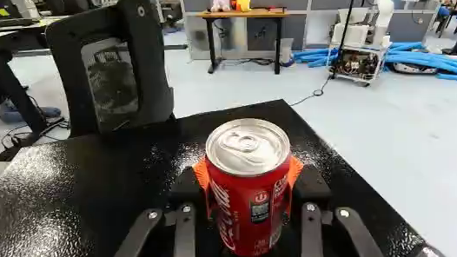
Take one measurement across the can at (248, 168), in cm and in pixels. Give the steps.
True span ≈ 11.5 cm
Edge pixels: (248, 118), (248, 256)
Span in the image = 256 − 118 = 138 px
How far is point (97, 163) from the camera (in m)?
0.305
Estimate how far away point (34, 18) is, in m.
1.569
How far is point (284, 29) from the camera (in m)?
2.884
